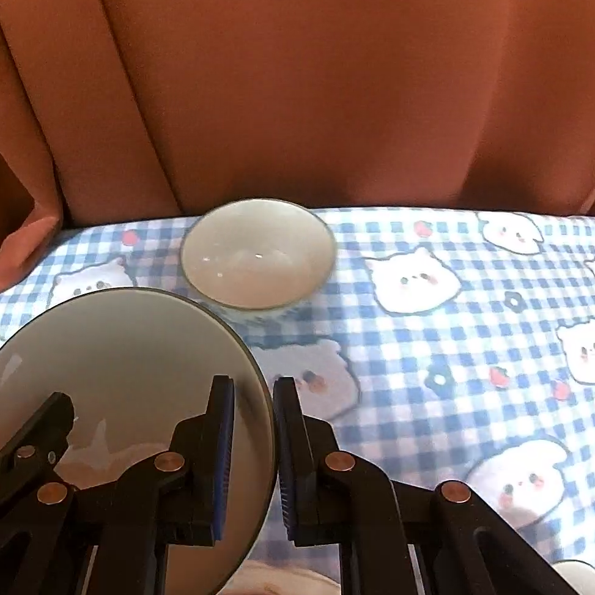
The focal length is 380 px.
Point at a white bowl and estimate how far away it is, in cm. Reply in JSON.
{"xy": [259, 254], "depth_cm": 34.3}
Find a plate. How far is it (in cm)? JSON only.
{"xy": [112, 364], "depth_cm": 14.6}
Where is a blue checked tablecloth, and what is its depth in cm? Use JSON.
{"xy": [498, 364], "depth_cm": 29.0}
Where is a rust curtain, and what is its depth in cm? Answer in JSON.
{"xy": [314, 57], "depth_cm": 27.6}
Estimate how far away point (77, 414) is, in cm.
14.3
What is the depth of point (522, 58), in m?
0.24
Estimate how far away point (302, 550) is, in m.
0.22
